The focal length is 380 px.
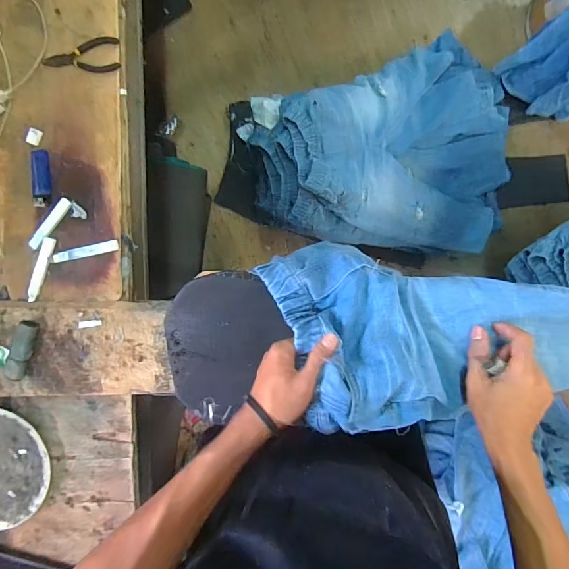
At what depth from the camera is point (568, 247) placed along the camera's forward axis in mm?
821

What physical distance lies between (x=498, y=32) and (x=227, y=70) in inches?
36.79

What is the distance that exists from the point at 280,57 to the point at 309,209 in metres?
0.659

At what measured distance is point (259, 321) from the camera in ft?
1.684

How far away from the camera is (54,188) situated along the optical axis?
0.549 metres

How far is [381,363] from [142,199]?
1.486ft

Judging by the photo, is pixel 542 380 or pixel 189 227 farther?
pixel 189 227

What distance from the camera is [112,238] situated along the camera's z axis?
0.539 meters

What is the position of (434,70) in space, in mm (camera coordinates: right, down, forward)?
(471, -676, 1150)

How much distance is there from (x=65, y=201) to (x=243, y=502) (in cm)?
45.3

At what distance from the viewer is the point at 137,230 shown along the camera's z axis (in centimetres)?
59.7

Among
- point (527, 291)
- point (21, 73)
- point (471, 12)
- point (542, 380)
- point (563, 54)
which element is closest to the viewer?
point (542, 380)

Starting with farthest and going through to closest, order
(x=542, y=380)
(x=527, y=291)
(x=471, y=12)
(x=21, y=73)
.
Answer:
1. (x=471, y=12)
2. (x=21, y=73)
3. (x=527, y=291)
4. (x=542, y=380)

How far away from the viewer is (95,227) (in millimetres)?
547

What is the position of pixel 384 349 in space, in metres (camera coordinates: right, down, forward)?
(0.117, 0.075, 0.454)

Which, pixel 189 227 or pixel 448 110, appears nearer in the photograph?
pixel 448 110

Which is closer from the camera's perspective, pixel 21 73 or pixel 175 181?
pixel 21 73

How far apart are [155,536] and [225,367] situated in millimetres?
200

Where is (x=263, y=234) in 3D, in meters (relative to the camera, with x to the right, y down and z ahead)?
(-0.072, -0.179, 1.327)

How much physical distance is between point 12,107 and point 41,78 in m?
0.059

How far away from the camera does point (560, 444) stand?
4.015 feet

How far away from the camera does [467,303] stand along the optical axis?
1.579ft

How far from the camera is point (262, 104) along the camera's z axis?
3.218 ft
